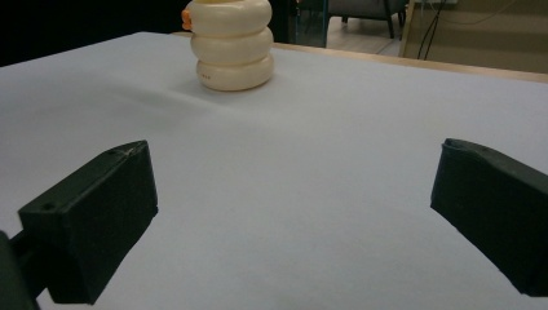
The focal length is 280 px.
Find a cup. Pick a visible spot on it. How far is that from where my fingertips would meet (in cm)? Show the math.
Where the fingertips would meet: pixel (295, 171), depth ~ 11.2 cm
Cup: pixel (234, 44), depth ~ 31.8 cm
Ahead = object depth - fingertip depth = 31.8 - 11.2 = 20.6 cm
Right of the fingertips ~ -5.3 cm
Down from the fingertips ~ -13.2 cm
Straight-line distance = sqrt(ahead**2 + right**2 + down**2) = sqrt(20.6**2 + (-5.3)**2 + (-13.2)**2) = 25.0 cm
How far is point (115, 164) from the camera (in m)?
0.070
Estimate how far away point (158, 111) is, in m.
0.322
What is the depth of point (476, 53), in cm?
125.7
